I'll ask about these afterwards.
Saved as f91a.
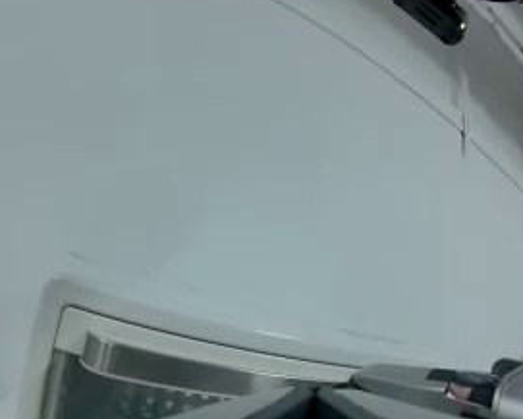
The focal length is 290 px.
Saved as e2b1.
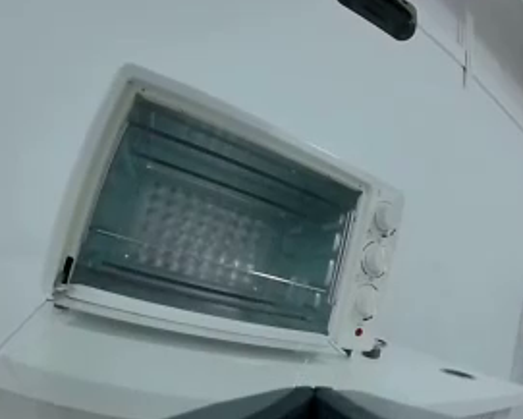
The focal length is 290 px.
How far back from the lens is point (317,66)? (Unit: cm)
94.8cm.
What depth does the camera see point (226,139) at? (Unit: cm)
35.8cm.
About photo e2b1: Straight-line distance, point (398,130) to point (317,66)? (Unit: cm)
38.8cm.
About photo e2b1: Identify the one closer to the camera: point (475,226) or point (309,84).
Point (309,84).
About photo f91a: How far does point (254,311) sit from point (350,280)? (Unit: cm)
30.8cm.
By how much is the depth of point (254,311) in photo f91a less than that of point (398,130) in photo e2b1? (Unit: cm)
34.2cm.
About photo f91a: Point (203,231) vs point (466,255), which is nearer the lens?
Point (203,231).
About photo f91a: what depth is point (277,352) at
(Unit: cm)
22.2cm.
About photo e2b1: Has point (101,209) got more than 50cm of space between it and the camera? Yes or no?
No.
